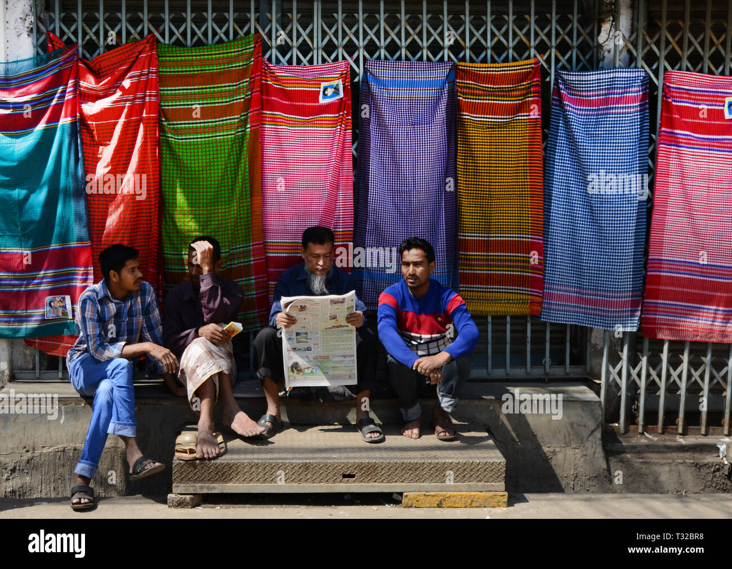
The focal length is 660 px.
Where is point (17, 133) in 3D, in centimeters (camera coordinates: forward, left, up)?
(480, 254, 110)

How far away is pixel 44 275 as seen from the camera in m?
4.83

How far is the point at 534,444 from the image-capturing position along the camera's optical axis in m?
4.82

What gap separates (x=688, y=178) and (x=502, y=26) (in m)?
1.81

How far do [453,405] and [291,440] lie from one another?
1106mm

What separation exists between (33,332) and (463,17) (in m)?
3.94

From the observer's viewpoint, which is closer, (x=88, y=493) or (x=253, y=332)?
(x=88, y=493)

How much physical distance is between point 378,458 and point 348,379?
585 millimetres

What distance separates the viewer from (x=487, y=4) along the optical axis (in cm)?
491

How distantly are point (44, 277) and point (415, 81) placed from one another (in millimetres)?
3081

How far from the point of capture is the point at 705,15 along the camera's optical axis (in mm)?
4988

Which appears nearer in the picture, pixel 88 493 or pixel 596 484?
pixel 88 493

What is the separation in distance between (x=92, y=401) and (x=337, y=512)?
194 cm

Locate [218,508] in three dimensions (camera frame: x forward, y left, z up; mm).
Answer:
(4043, 908, -1375)

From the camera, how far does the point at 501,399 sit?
473 cm

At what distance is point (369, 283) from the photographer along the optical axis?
195 inches

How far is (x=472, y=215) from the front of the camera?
492 cm

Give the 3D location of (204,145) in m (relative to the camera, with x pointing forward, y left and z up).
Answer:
(4.87, 1.20, 1.03)

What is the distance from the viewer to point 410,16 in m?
4.97

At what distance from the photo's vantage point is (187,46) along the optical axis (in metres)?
4.88
